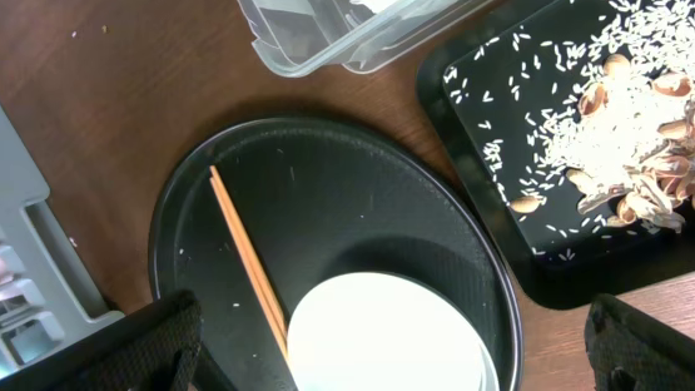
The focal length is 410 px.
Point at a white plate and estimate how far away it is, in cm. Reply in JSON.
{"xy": [382, 338], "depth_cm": 34.7}
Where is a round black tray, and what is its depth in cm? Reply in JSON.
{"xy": [346, 208], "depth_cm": 33.9}
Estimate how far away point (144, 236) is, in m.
0.433
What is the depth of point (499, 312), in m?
0.312
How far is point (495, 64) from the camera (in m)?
0.276
